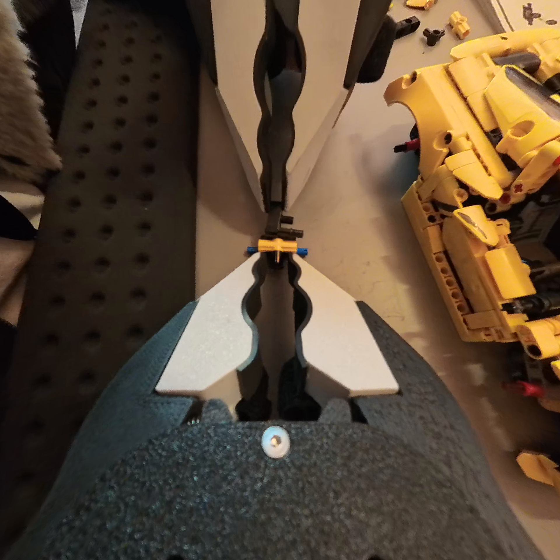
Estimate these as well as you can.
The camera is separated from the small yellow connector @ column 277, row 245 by 144 mm.
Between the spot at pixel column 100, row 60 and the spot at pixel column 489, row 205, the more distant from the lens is the spot at pixel column 100, row 60.
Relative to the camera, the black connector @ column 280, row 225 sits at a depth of 149 mm.
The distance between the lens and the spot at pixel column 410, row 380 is 66 mm.
